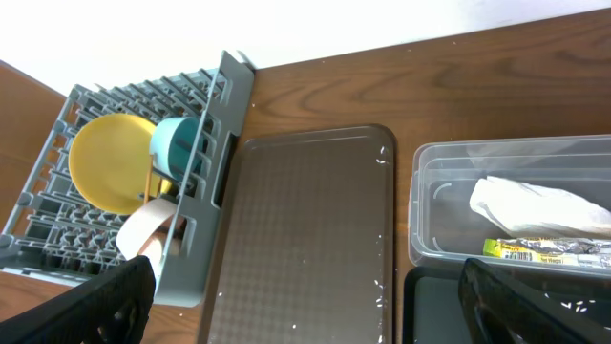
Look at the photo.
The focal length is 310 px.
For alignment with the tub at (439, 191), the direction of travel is right.
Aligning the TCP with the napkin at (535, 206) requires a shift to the right.
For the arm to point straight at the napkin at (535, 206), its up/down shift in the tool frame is 11.9 centimetres down.
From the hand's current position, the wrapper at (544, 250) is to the right.
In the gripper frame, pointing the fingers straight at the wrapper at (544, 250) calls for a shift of 26.4 centimetres to the right and 14.9 centimetres down.
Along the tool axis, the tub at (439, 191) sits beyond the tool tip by 31.3 centimetres.
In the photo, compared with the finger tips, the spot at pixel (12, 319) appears lower.
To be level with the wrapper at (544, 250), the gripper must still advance 20.0 centimetres.
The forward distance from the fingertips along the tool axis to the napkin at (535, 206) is 24.4 centimetres.
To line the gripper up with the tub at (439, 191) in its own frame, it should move 19.0 centimetres to the right and 13.6 centimetres down.
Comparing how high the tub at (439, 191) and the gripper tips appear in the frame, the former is higher.
